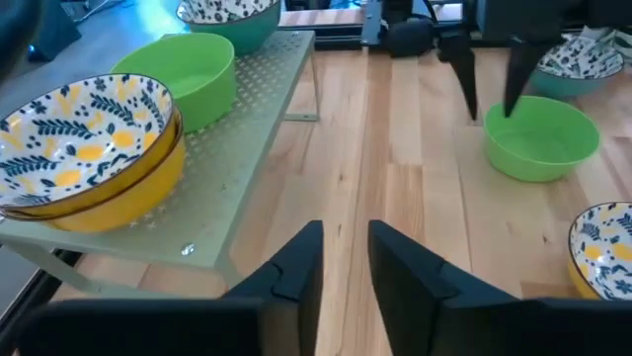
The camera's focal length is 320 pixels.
TCP correction for the yellow-and-blue patterned mini bowl at column 89, row 136 (centimeters) ... left by 18.6, then up by 0.4
L/R offset from the gripper to the yellow lemon-patterned mini bowl at column 128, row 206 (centimeters) ... left by 12.5
sideways move to the green bowl at column 540, row 141 (centimeters) ... right by 27.4
forward end effector travel left to the yellow-and-blue patterned mini bowl at column 89, row 136 (centimeters) ... 14.3
the yellow lemon-patterned mini bowl at column 128, row 206 forward offset from the gripper tips along the tool axis (centimeters) ... 7.9
